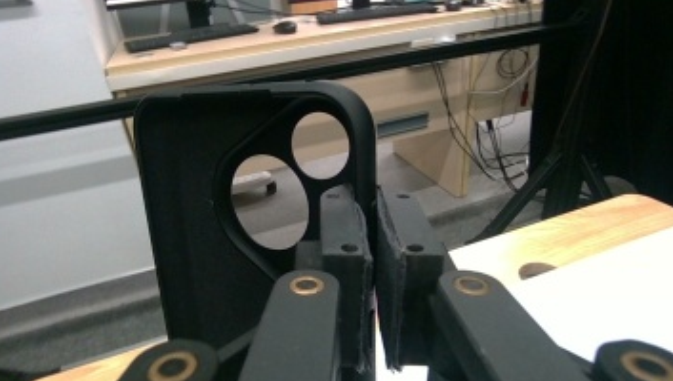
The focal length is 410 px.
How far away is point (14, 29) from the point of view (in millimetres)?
991

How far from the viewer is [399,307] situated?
7.9cm

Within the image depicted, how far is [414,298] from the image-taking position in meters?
0.078

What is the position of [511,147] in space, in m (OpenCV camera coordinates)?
(0.763, -0.187, 1.823)

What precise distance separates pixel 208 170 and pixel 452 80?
5.019 feet

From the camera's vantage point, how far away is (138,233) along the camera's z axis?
52.72 inches

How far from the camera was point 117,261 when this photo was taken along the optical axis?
4.458ft

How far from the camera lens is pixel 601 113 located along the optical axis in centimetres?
136.0

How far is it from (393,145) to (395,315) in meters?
2.202

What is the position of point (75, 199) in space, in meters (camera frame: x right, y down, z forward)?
(-0.793, 0.026, 1.217)

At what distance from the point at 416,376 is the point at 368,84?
1221mm

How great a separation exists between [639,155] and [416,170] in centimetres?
91.0

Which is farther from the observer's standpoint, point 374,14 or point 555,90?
point 374,14

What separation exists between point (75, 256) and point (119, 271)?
5.71 inches

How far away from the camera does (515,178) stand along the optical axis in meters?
1.846

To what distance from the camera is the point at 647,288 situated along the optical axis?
411mm

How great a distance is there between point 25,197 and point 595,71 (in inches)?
68.63

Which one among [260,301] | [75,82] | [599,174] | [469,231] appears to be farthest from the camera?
[469,231]

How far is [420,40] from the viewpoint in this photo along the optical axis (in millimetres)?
1413

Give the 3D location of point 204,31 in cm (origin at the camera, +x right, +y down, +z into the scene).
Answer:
(-47.4, -57.3, 146.9)

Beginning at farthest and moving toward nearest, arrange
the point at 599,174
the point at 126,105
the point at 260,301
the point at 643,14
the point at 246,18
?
the point at 246,18 > the point at 599,174 > the point at 643,14 > the point at 126,105 > the point at 260,301

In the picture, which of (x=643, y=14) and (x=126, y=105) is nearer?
(x=126, y=105)
